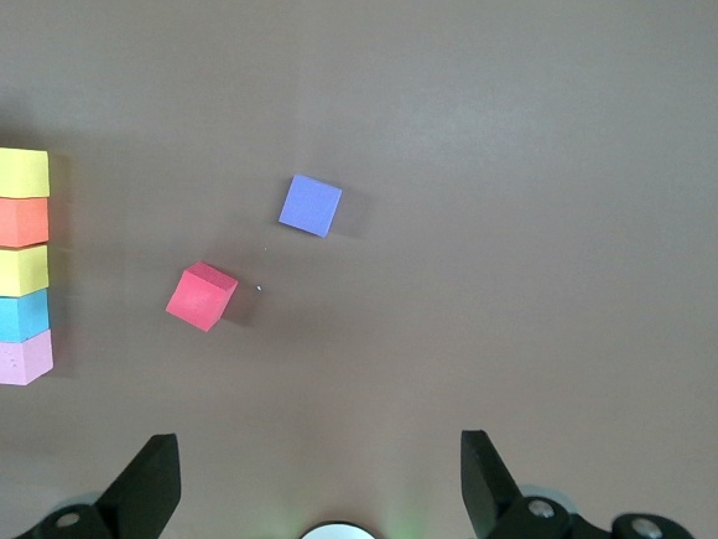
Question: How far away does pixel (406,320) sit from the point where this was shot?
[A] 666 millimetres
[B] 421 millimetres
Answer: [A]

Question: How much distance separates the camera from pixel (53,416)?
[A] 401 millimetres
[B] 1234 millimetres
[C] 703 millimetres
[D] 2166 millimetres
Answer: [C]

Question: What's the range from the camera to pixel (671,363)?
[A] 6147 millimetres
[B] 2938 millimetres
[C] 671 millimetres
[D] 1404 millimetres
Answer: [C]

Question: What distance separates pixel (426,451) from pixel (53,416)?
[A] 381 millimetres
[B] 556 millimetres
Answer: [B]

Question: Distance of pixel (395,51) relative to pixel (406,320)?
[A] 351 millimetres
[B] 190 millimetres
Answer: [A]

